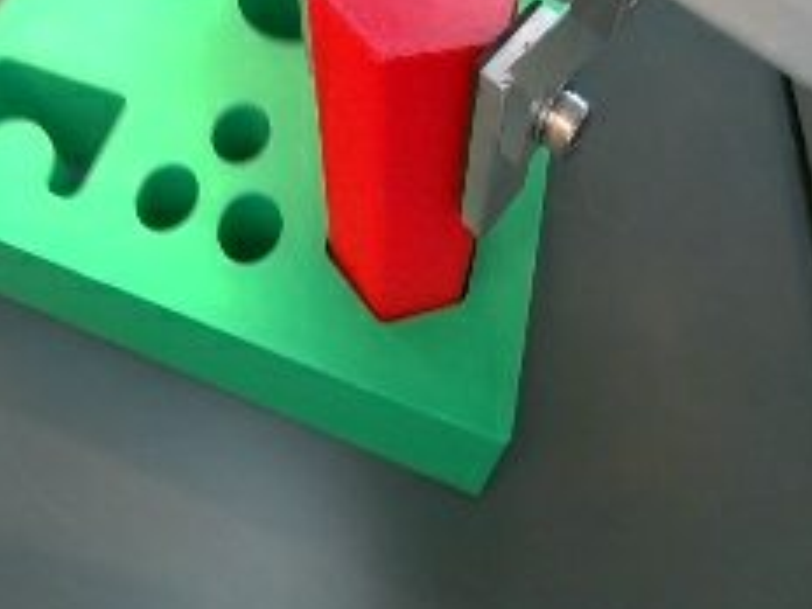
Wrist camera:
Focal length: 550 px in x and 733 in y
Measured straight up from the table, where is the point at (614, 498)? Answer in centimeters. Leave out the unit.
0.0
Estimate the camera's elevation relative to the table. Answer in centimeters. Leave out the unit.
20.4
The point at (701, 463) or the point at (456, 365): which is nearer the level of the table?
point at (701, 463)
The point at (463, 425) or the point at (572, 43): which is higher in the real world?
point at (572, 43)
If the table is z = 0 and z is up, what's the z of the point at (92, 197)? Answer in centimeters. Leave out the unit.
4.7
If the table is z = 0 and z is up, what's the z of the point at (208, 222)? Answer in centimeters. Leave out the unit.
4.7
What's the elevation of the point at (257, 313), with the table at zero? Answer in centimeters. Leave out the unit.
4.7
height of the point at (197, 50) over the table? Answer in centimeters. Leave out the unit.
4.8
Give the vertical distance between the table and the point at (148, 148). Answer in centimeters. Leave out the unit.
4.8
